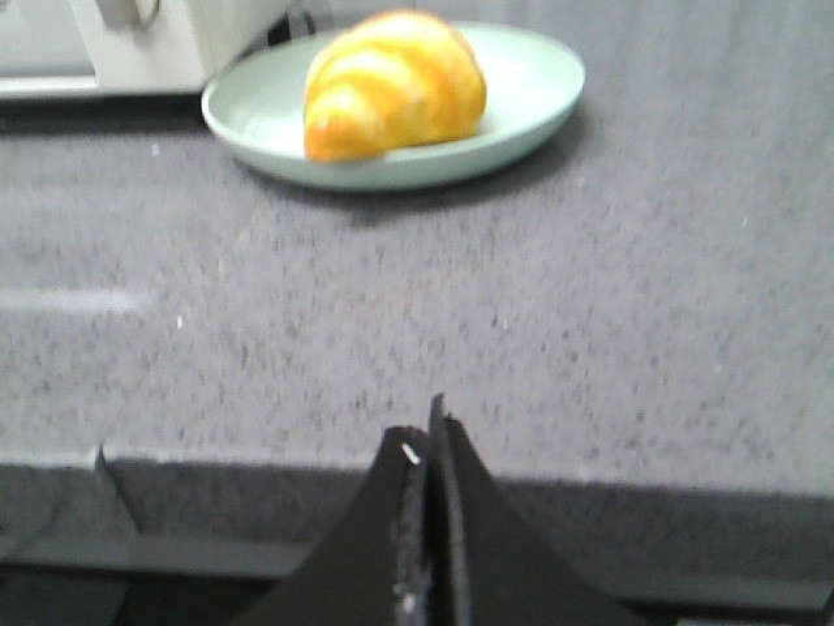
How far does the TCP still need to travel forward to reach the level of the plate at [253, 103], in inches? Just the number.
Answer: 11.0
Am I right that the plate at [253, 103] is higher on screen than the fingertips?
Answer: yes
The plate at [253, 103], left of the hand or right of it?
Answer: left
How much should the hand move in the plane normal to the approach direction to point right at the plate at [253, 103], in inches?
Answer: 3.7 to the left, 1.8 up
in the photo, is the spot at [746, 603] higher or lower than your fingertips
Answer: lower
